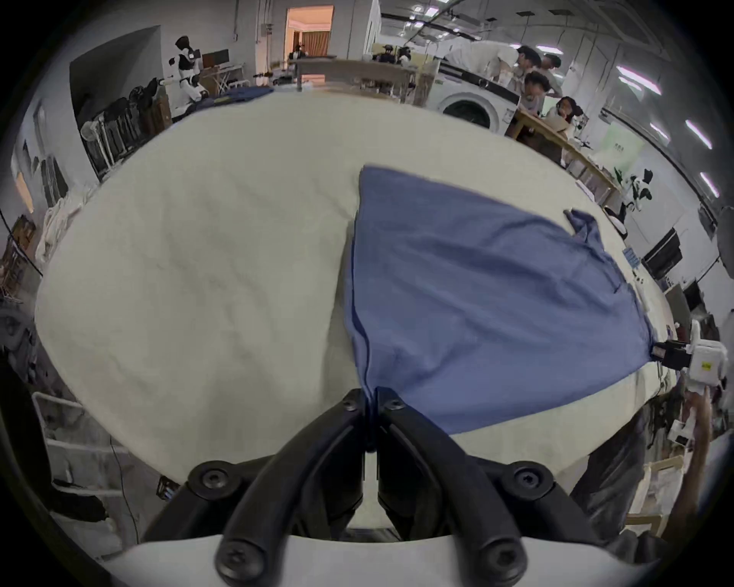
Pixel (x=255, y=263) vs pixel (x=192, y=419), which is nearer the lens?
A: pixel (x=255, y=263) B: pixel (x=192, y=419)
B: pixel (x=192, y=419)
I'd like the distance from the camera to pixel (x=262, y=193).
A: 13.5 cm B: 21.7 cm
B: 21.7 cm
what depth is pixel (x=288, y=247) at
A: 11.5 cm B: 47.3 cm C: 18.4 cm D: 29.5 cm
C: 18.4 cm
Looking at this photo, what's the depth of pixel (x=180, y=248)?
A: 16.5 cm B: 31.2 cm C: 8.8 cm
A: 16.5 cm
If I'm looking through this camera, how far away is pixel (x=320, y=118)?
A: 7.9 cm B: 38.4 cm C: 22.7 cm D: 13.4 cm
B: 38.4 cm
Where along the depth axis is pixel (x=429, y=120), counting from the camera?
A: 81.1 cm B: 126.3 cm C: 52.1 cm
C: 52.1 cm
